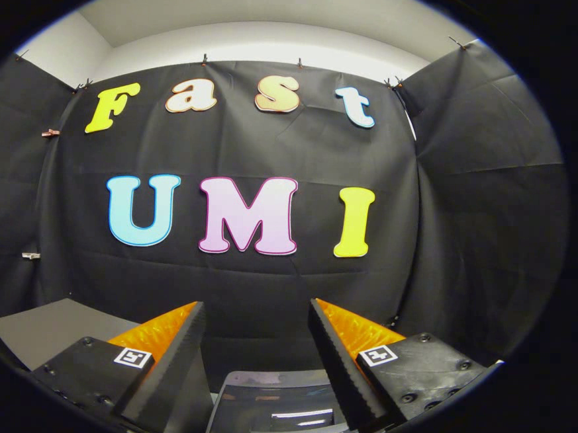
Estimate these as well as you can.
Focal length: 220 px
the spot at pixel <303, 330> depth (from camera): 73.2 cm
camera range to the black cloth wall near <253, 283>: 72.5 cm
estimated depth of the spot at pixel <75, 194>: 64.5 cm
the spot at pixel <245, 209> distance to camera: 73.4 cm
the spot at pixel <314, 198> camera depth: 76.6 cm
line length the spot at pixel <245, 209> to the black cloth wall near <253, 283>: 30.2 cm
the spot at pixel <138, 230> depth estimate: 68.5 cm
depth at the spot at pixel <330, 170>: 78.1 cm
